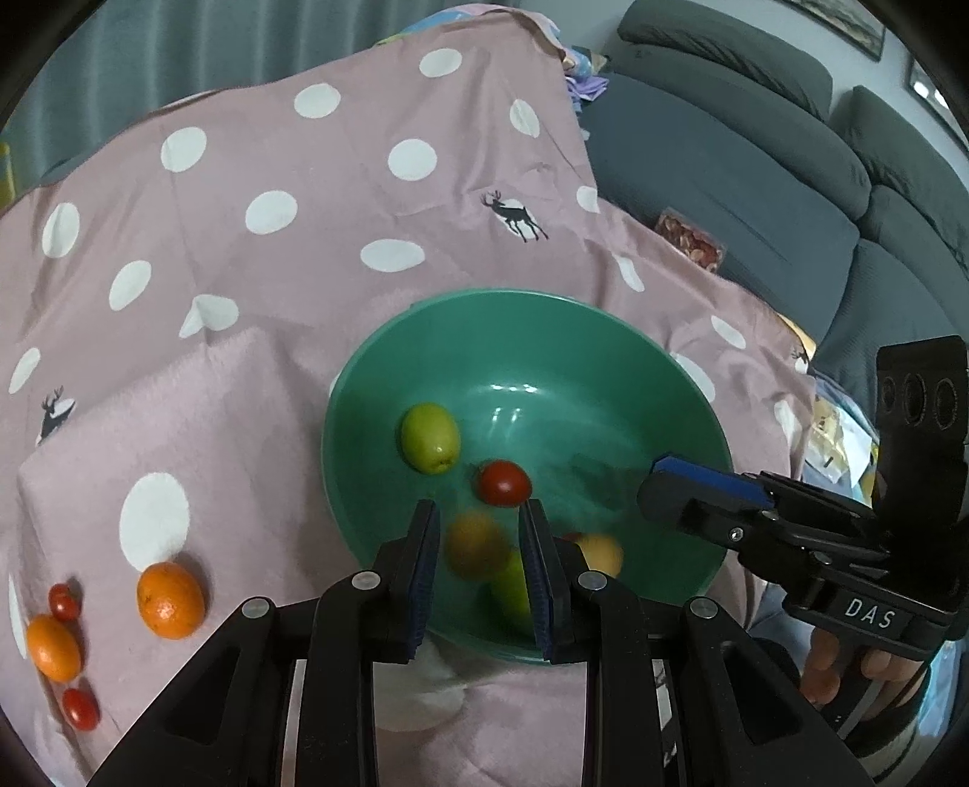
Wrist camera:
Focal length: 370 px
In this picture, how far from the camera is the pink spotted cloth at (303, 212)? I need it in cm. Return JSON.
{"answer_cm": 37.6}

Give me the width of the cherry tomato at (503, 483), please. I need it in cm. Return JSON.
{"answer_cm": 3.2}

distance from the cherry tomato at (503, 483) to the green bowl at (606, 339)? I need it in cm. Return JSON.
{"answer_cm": 11.4}

Please tell me whether the grey sofa at (757, 170) or the green bowl at (606, 339) is farther from the camera. Return JSON.
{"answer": "grey sofa"}

I'd like to know the distance between the pink spotted cloth at (303, 212) and the grey sofa at (757, 170). I need it in cm. Return JSON.
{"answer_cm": 78.6}

